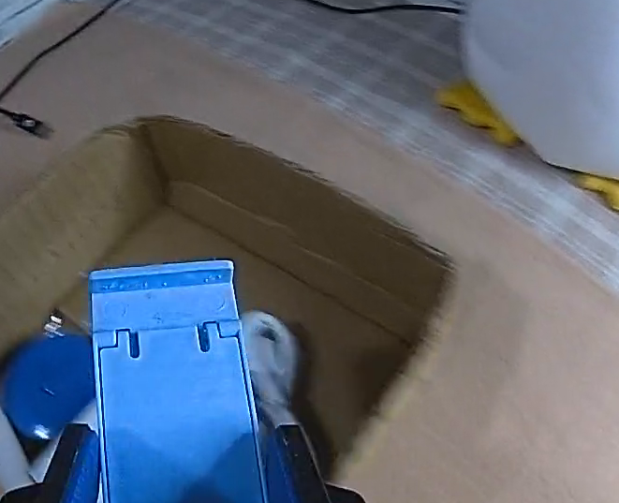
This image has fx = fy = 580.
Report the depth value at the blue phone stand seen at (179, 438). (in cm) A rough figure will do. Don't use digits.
twelve centimetres
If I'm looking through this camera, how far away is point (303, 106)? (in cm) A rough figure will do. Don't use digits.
thirty-five centimetres
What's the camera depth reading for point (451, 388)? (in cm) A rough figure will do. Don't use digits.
twenty-three centimetres
